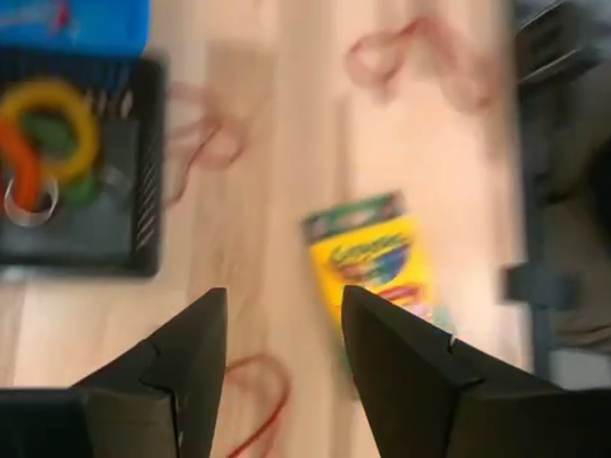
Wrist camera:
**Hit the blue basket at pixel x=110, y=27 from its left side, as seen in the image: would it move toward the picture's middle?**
yes

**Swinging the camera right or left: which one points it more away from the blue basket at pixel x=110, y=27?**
right

